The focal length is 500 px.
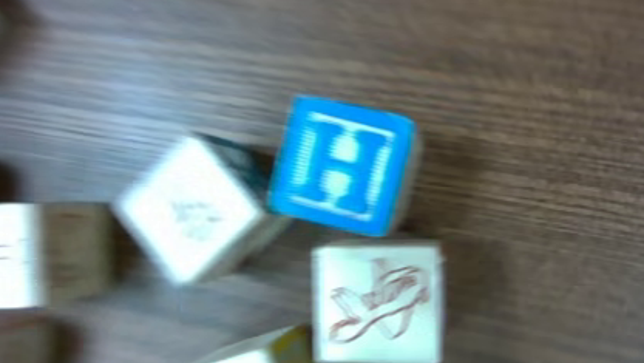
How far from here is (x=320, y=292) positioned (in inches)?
5.01

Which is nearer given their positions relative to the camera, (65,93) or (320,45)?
(320,45)

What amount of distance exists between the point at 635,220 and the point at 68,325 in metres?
0.19

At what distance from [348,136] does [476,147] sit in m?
0.04

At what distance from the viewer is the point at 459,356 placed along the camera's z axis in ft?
0.48

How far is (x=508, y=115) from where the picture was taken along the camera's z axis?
0.476ft

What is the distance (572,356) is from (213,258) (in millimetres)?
106

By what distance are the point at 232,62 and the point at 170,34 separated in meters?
0.02

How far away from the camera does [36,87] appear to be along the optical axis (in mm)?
189

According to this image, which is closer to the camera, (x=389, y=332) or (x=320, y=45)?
(x=389, y=332)

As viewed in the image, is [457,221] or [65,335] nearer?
[457,221]

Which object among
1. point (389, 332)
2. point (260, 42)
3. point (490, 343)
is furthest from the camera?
point (260, 42)

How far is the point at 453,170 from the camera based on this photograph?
14.9cm

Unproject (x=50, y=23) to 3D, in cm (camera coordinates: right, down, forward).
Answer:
(-9.3, -5.4, 18.8)

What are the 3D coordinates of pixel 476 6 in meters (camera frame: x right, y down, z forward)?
(0.046, -0.052, 0.149)

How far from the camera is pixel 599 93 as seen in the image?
139 millimetres

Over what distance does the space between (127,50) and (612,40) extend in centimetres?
15.4

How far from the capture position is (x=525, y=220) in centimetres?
14.2

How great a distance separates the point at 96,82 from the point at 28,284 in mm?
71

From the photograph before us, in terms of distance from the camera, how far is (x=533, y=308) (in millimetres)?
140

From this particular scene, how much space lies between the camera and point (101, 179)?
18.0cm

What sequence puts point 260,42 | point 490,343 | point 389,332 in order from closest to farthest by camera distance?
1. point 389,332
2. point 490,343
3. point 260,42

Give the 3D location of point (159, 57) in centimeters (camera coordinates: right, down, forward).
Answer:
(-5.3, -4.1, 17.6)
